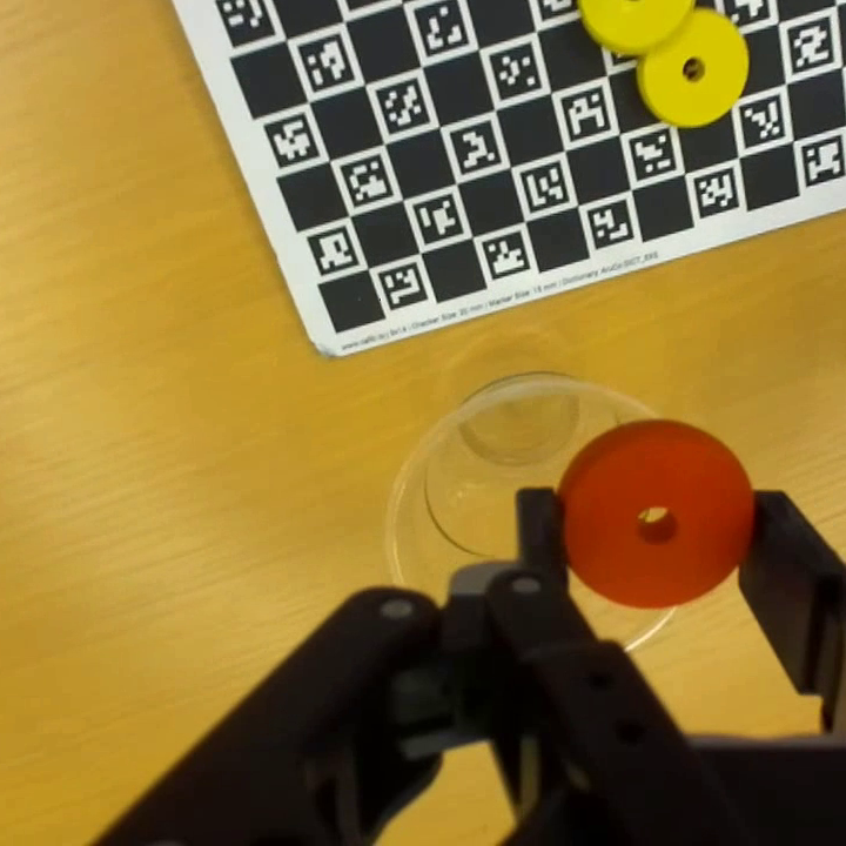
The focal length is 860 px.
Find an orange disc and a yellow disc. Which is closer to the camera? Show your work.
Orange disc: pixel (653, 491), depth ≈ 16.2 cm
Yellow disc: pixel (696, 68), depth ≈ 29.3 cm
Comparison: 16.2 < 29.3
Closer to the camera: orange disc
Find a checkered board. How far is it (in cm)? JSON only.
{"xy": [471, 178], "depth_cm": 30.7}
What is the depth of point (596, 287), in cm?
33.4
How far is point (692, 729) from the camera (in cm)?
42.0
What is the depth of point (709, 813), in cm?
7.5
